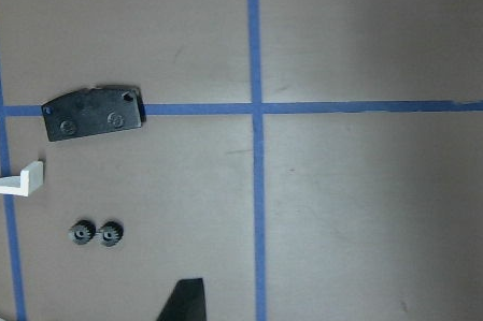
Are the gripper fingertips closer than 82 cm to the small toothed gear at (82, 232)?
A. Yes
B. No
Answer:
A
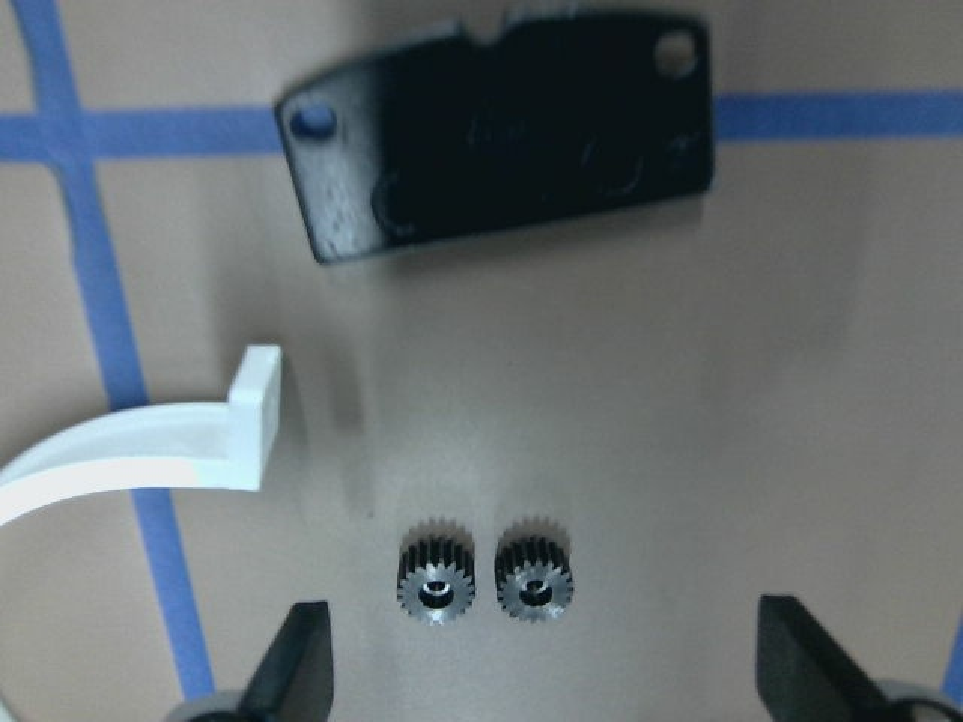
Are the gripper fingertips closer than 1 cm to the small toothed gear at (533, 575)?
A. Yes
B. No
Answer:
B
